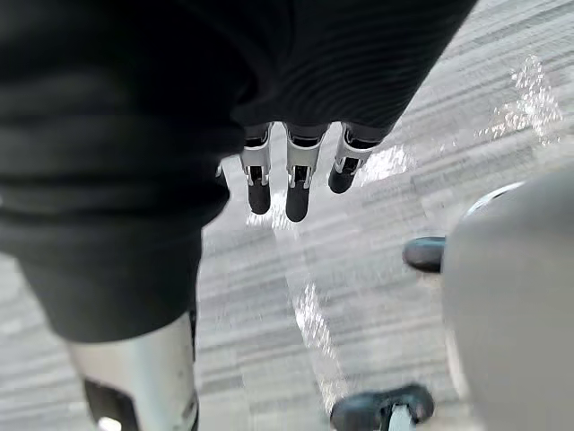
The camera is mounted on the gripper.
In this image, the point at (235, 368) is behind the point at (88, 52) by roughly 57 cm.
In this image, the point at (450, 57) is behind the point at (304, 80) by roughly 48 cm.
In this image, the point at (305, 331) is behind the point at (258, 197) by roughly 40 cm.
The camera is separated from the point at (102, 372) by 5 cm.
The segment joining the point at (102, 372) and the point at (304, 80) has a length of 8 cm.
